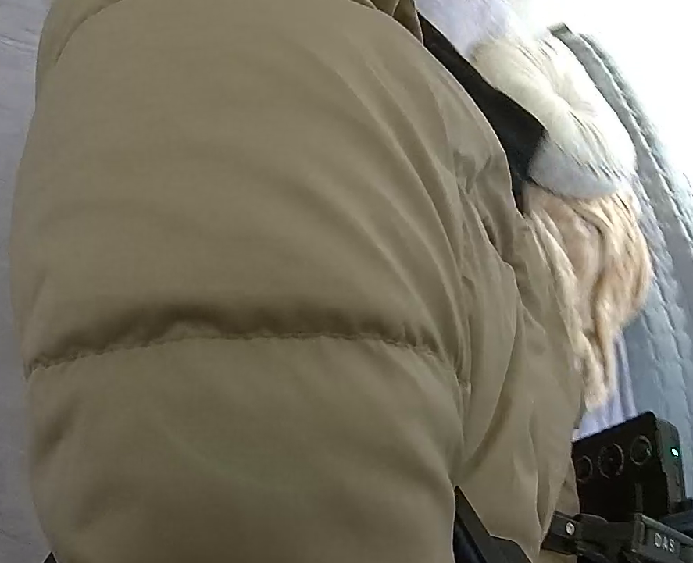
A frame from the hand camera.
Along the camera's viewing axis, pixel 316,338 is 3.4 inches out.
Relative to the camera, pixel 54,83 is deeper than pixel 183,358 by 1.2 inches.
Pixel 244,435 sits 2.9 inches from the camera.
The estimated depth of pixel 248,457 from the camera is 2.9 inches.
